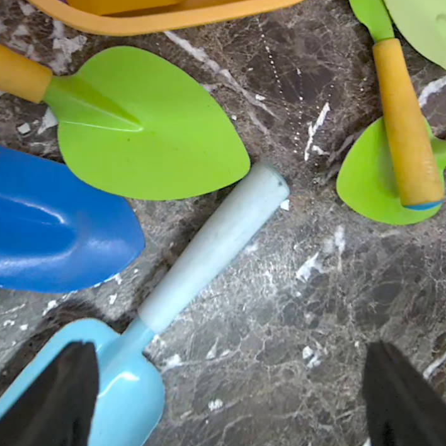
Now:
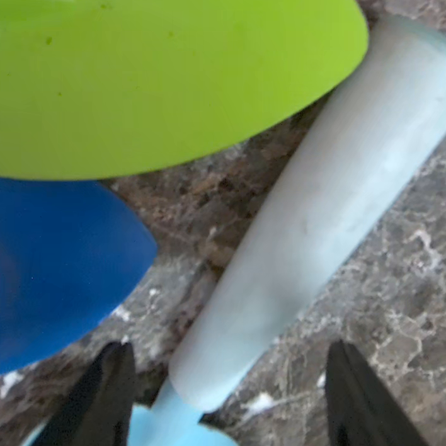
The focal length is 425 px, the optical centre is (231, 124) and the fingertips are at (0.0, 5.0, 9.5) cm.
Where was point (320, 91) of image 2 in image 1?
[229, 182]
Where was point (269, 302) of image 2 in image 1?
[195, 273]
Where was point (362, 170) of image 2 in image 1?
[242, 214]
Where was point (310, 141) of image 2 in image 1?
[222, 204]
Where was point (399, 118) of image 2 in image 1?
[257, 195]
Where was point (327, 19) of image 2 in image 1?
[235, 155]
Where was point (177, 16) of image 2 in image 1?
[180, 142]
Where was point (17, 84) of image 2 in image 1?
[112, 152]
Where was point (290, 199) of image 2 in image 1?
[211, 226]
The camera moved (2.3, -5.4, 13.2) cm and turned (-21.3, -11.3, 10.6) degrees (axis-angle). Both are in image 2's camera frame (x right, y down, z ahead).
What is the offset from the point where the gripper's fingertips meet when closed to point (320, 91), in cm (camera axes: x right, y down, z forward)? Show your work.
Same point in image 1: (229, 182)
Lens distortion: small, but non-square pixels can throw off triangulation
Estimated depth ≈ 9.2 cm
Right of the camera = (x - centre x) × depth / focal length = (320 - 231) × 9.2 / 425 = 1.9 cm
Down from the camera = (y - centre y) × depth / focal length = (91 - 124) × 9.2 / 425 = -0.7 cm
From the fingertips = (right, down, depth) - fingertips = (1.9, -0.7, 9.2) - (0.0, 5.0, 9.5) = (1.9, -5.7, -0.3) cm
Would the fingertips close on that exact spot? no
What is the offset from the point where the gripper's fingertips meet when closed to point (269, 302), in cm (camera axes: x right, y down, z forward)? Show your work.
Same point in image 1: (195, 273)
Lens distortion: small
Corrected for the turn = (195, 273) rotated by (21.3, 11.3, -10.6) degrees = (292, 106)
Shift in y = 106 - 302 = -196 px
Pixels from centre = 106 - 124 = -18 px
Depth = (focal length × move down - pixels from centre × move ahead) / shift = (425 × (-5.4) - (-18) × 13.2) / (-196) = (-2295 - (-237.6)) / (-196) = -2057.4 / (-196) = 10.5 cm
Right of the camera ≈ 1.0 cm
Down from the camera ≈ 4.1 cm
From the fingertips = (right, down, depth) - fingertips = (1.0, 4.1, 10.5) - (0.0, 5.0, 9.5) = (1.0, -0.9, 1.0) cm
Would the fingertips close on that exact spot? maybe
